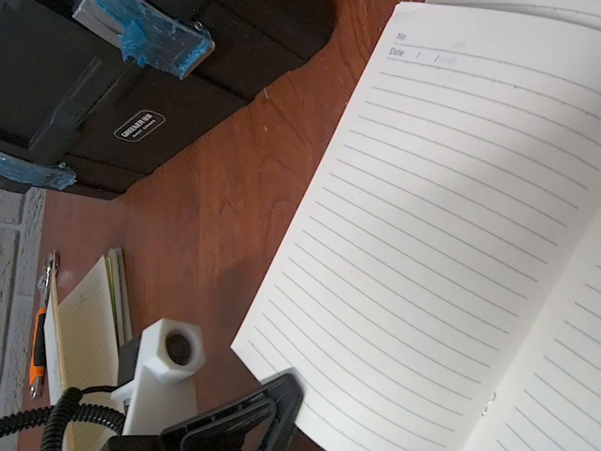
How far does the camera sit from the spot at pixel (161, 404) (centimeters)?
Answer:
25.8
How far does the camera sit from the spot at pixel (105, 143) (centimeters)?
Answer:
43.9
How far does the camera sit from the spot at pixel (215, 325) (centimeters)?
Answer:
35.7
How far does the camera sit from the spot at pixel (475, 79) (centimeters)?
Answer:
20.5
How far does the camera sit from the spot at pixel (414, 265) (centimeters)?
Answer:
20.1
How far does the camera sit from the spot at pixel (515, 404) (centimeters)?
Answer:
16.7
